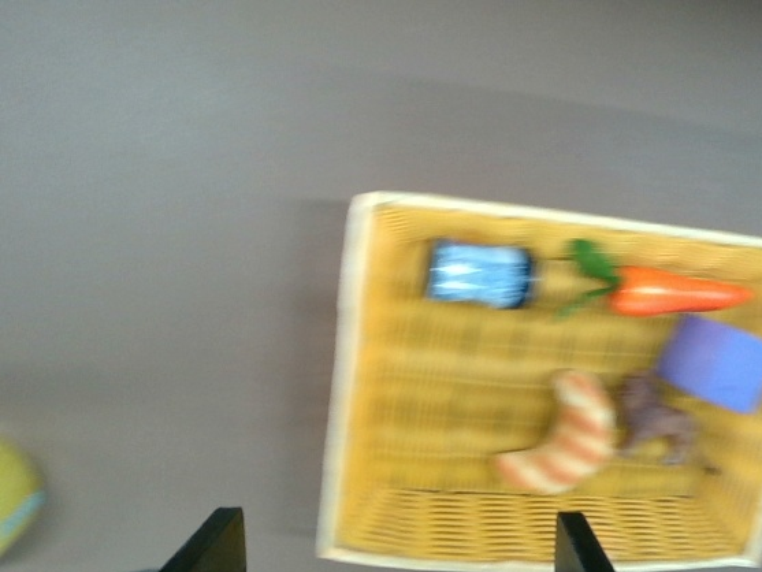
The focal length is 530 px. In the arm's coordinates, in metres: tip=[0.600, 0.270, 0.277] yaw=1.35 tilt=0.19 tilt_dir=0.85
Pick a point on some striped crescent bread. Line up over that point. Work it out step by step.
Striped crescent bread: pixel (568, 438)
Spot straight below the gripper: (369, 348)
Error right in the image ≈ 0.168 m
Error up in the image ≈ -0.095 m
Image right, in the arm's axes = (cos(yaw), sin(yaw)) = (cos(1.35), sin(1.35)) = (0.219, 0.976)
Image up, in the arm's axes = (-sin(yaw), cos(yaw)) = (-0.976, 0.219)
Move = error right * image right + error up * image up = 0.168 * (0.219, 0.976) + (-0.095) * (-0.976, 0.219) = (0.130, 0.143) m
New position = tip + move = (0.600, 0.270) + (0.130, 0.143) = (0.730, 0.413) m
Length of the move = sqrt(0.130^2 + 0.143^2) = 0.193 m
Lined up to begin with (within 0.02 m)? 0.193 >= 0.02, so no
